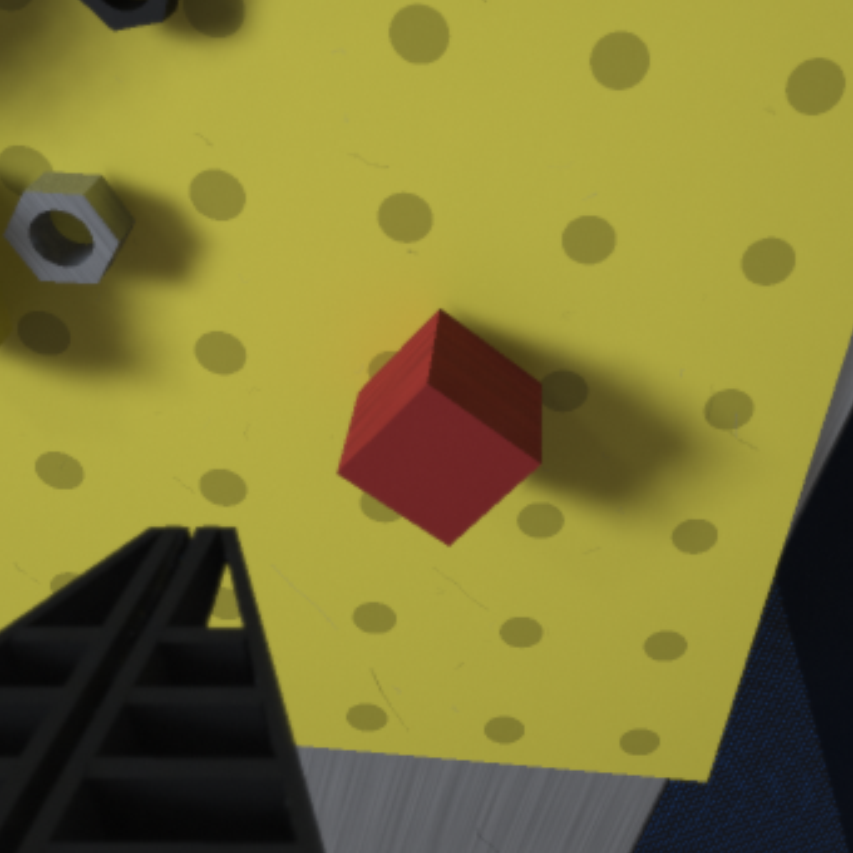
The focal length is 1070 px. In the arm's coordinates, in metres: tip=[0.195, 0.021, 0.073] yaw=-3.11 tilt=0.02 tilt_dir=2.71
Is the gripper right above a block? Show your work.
Block: at (445, 430)
Spot straight below the gripper: (364, 134)
Error right in the image ≈ 0.015 m
Error up in the image ≈ -0.050 m
Image right, in the arm's axes = (cos(yaw), sin(yaw)) = (cos(-3.11), sin(-3.11)) = (-1.000, -0.032)
Image up, in the arm's axes = (-sin(yaw), cos(yaw)) = (0.032, -1.000)
Move = error right * image right + error up * image up = 0.015 * (-1.000, -0.032) + (-0.050) * (0.032, -1.000) = (-0.017, 0.050) m
Goal = tip + move = (0.195, 0.021) + (-0.017, 0.050) = (0.178, 0.071) m
Length of the move = sqrt((-0.017)^2 + 0.050^2) = 0.053 m
Lined up (within 0.02 m)? 0.053 >= 0.02, so no
